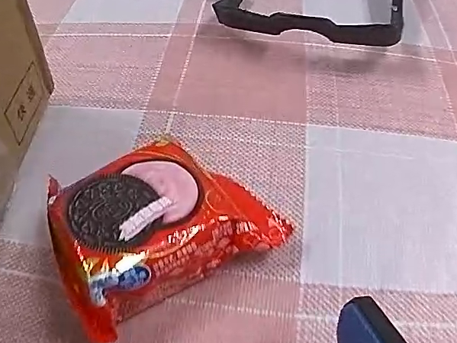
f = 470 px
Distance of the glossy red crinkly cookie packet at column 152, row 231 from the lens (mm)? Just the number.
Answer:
166
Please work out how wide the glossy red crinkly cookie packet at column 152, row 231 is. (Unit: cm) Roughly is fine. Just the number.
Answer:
8
